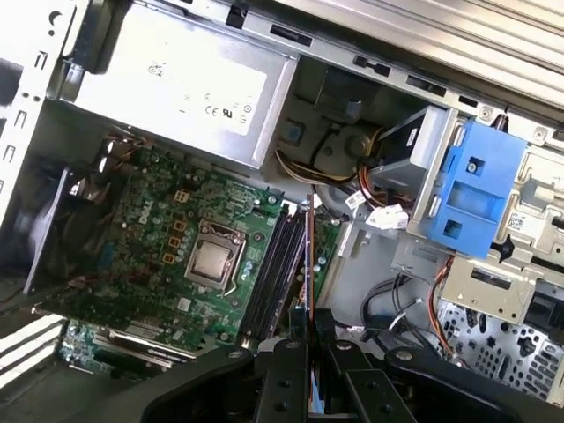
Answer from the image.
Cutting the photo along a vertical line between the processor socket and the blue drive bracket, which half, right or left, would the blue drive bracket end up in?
Right.
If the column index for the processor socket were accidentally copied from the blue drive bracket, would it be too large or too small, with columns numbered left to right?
Too large.
